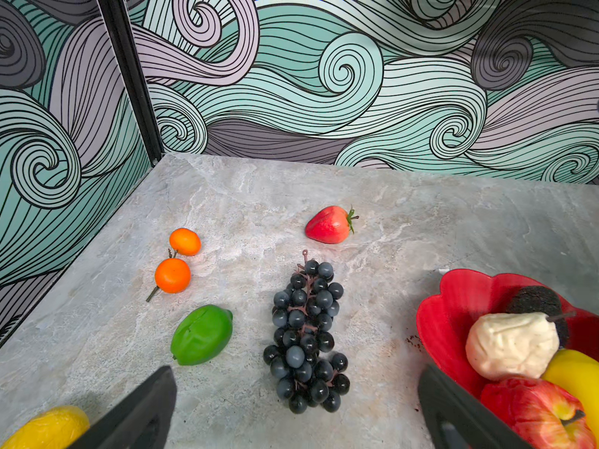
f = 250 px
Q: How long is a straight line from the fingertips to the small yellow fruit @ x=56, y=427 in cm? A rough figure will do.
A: 23 centimetres.
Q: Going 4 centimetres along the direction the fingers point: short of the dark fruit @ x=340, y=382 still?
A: Yes.
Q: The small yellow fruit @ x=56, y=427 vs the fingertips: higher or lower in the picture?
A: Lower.
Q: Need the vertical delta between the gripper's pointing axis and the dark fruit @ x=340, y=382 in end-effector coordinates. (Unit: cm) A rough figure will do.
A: Down 16 centimetres.
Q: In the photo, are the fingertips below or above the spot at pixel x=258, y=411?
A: Above.
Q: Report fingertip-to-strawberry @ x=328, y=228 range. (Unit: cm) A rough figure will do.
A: 31 centimetres.
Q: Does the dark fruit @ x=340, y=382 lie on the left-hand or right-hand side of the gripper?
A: Right.
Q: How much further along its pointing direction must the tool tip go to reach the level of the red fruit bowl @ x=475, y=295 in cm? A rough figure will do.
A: 19 centimetres.
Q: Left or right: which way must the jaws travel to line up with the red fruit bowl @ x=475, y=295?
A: Right.
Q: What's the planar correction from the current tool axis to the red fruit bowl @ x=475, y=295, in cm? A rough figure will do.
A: Right 23 centimetres, down 13 centimetres.
